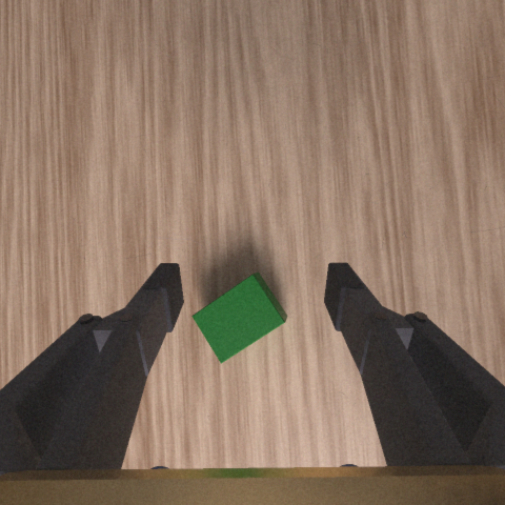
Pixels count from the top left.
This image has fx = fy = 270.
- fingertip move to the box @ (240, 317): 1 cm to the left; 7 cm down; 6 cm forward
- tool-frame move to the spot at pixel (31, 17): 25 cm to the left; 19 cm up; 27 cm forward
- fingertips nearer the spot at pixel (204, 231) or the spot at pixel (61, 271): the spot at pixel (204, 231)
